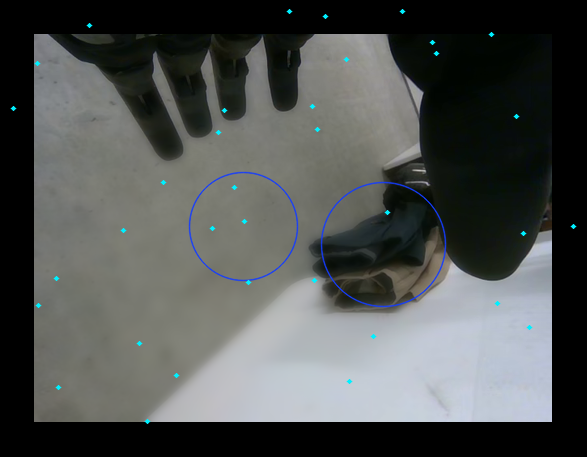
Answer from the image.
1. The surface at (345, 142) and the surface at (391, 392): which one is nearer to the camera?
the surface at (391, 392)
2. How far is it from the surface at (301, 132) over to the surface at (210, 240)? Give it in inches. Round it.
25 inches
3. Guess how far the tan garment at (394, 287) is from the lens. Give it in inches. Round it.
21 inches
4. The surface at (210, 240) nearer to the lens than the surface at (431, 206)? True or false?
false
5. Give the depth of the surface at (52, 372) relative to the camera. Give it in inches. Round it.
20 inches
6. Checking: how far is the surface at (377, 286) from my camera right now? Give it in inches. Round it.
23 inches
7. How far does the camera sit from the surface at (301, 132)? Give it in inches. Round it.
48 inches
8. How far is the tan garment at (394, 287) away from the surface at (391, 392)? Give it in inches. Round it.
7 inches
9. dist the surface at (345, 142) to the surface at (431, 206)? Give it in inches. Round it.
37 inches
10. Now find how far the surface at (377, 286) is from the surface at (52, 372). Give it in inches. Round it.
22 inches
